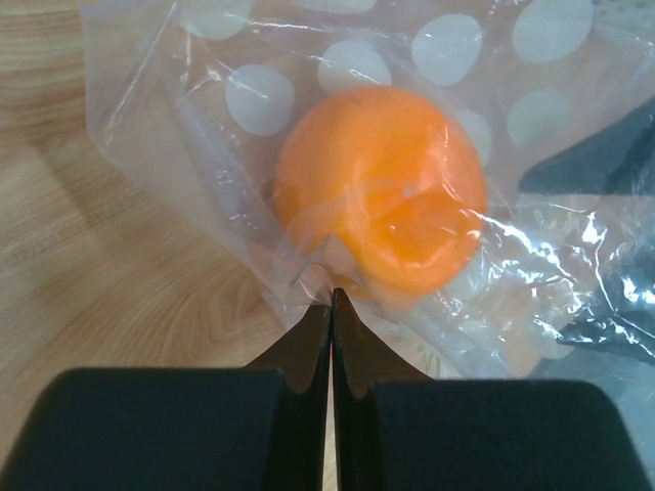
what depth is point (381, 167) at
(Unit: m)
0.136 meters
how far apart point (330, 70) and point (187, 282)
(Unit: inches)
4.2 inches
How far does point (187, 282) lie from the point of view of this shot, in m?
0.152 meters
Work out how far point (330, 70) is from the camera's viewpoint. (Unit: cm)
16.9 centimeters
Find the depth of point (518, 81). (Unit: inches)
8.3 inches
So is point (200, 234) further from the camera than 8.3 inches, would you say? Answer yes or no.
no
